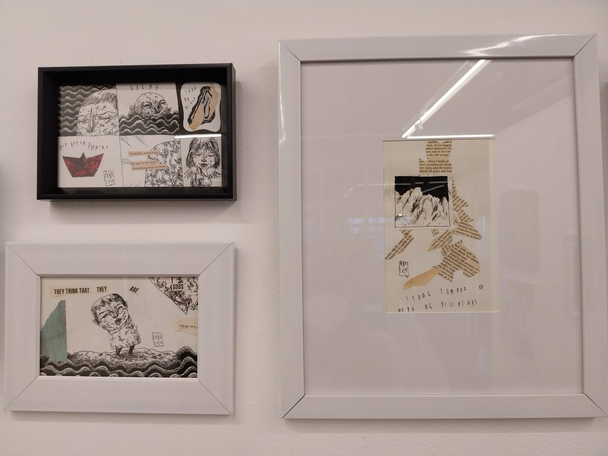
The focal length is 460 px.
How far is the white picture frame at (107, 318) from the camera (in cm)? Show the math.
Opposite edges: (5, 328), (234, 328)
Real size ≈ 21.0 cm
Size in pixels = 234 − 5 = 229 px
Distance = focal length × real size / size in pixels = 460 × 21.0 / 229 = 42.2 cm
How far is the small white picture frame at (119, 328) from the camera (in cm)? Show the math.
Opposite edges: (5, 328), (233, 328)
Real size ≈ 21.0 cm
Size in pixels = 233 − 5 = 228 px
Distance = focal length × real size / size in pixels = 460 × 21.0 / 228 = 42.4 cm
